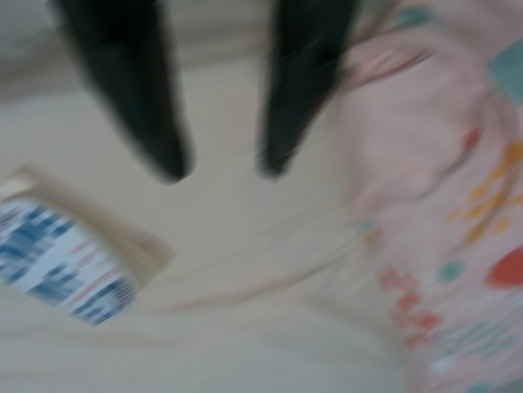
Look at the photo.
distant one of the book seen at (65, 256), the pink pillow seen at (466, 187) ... the book
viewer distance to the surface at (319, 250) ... 19 inches
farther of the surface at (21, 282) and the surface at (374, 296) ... the surface at (374, 296)
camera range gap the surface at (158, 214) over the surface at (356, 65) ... 5 inches
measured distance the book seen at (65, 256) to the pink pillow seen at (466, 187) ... 17 inches
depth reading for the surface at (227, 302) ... 20 inches
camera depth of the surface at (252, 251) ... 18 inches
